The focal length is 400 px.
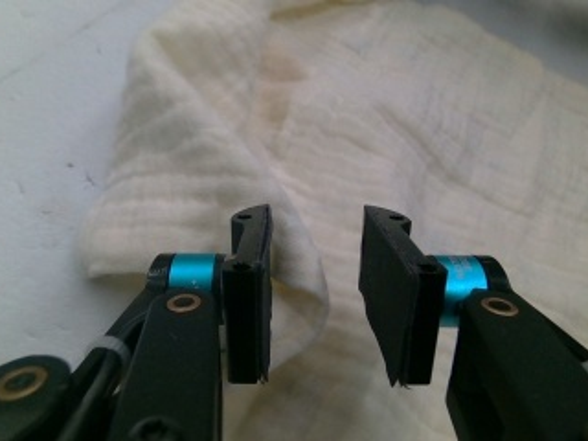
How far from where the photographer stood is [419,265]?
0.076m

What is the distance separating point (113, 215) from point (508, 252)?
150 millimetres

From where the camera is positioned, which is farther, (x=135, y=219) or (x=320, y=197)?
(x=320, y=197)

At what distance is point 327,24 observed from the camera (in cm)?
21.2

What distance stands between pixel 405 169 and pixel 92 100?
131 millimetres

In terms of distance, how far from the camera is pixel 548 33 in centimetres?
28.2

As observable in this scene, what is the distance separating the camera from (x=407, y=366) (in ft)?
0.249

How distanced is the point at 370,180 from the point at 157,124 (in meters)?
0.085

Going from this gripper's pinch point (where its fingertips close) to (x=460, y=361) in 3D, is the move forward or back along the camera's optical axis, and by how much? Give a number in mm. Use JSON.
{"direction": "back", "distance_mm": 41}

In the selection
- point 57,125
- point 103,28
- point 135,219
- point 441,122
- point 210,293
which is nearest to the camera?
point 210,293

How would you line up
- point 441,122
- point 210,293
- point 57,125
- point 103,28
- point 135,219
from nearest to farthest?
1. point 210,293
2. point 135,219
3. point 57,125
4. point 103,28
5. point 441,122

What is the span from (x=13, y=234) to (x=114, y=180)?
1.36 inches

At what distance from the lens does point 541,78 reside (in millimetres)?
247

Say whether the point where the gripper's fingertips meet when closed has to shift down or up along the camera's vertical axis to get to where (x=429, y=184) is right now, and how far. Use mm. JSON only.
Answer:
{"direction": "up", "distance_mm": 23}

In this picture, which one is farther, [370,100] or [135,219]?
[370,100]

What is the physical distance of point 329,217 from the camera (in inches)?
5.92

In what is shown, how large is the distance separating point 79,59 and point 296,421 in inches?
6.36

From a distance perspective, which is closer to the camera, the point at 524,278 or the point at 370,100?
the point at 524,278

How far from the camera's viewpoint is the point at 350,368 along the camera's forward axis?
0.124m

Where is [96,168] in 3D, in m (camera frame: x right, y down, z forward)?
(-0.069, -0.018, 0.136)

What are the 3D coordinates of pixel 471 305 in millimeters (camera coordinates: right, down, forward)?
(32, 15, 72)

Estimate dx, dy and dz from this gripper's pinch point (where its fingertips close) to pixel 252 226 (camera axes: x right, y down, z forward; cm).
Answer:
(-1.4, -0.6, -2.6)

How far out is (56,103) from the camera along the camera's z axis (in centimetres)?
14.8

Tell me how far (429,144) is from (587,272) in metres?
0.085

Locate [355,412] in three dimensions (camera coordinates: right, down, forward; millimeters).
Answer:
(18, 57, 118)

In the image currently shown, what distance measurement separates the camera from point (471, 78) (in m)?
0.228

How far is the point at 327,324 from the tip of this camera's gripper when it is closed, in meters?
0.031
